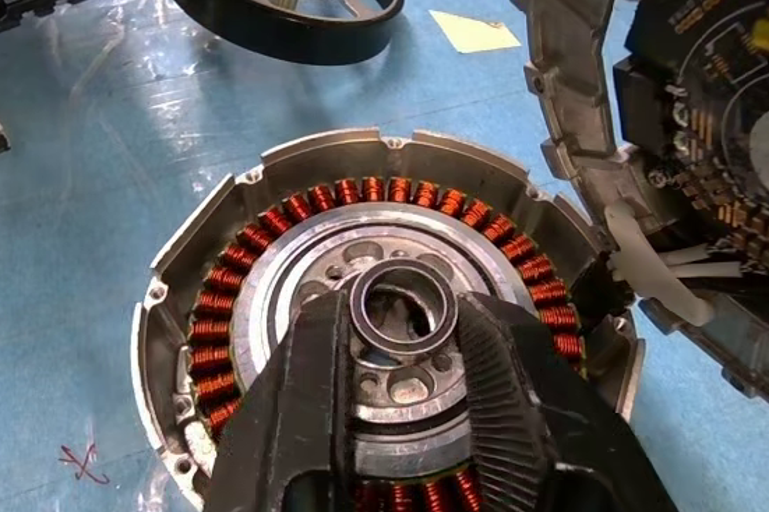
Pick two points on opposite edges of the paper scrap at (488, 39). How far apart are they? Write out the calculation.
Physical size ≈ 3.0 cm
Edge pixels: (441, 30), (519, 45)
Apparent size = √((519 - 441)² + (45 - 30)²) = 79 px
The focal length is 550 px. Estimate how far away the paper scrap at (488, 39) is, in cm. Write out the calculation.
Distance = focal length · physical size / apparent size = 550 · 3.0 / 79 = 20.9 cm
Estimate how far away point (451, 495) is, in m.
0.090
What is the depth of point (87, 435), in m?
0.118
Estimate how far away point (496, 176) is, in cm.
12.5
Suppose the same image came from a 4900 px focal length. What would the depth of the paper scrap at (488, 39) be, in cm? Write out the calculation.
Distance = focal length · physical size / apparent size = 4900 · 3.0 / 79 = 186.1 cm
